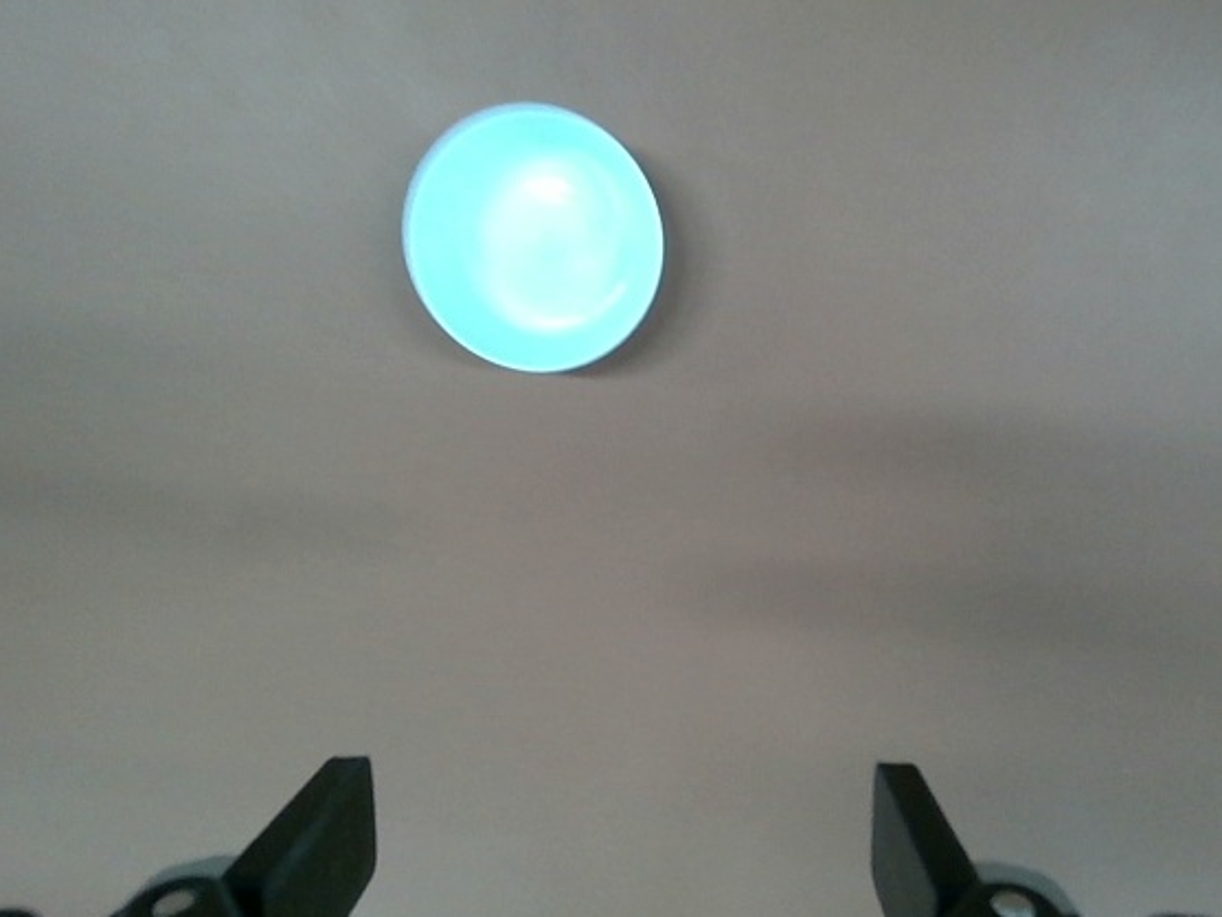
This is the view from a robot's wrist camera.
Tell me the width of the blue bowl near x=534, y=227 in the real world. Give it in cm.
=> My estimate is 12.4 cm.
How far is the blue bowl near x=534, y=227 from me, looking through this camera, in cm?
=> The camera is 42.3 cm from the blue bowl near x=534, y=227.
